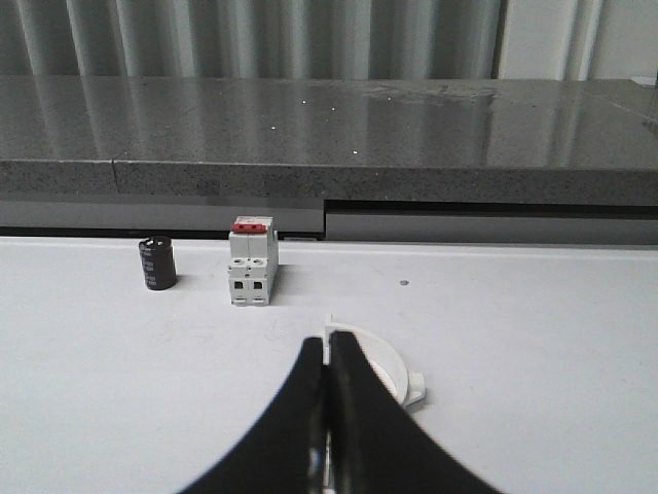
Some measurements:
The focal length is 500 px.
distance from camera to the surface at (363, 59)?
About 104.4 centimeters.
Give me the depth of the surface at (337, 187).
It's about 54.5 centimeters away.
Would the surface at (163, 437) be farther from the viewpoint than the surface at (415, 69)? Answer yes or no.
No.
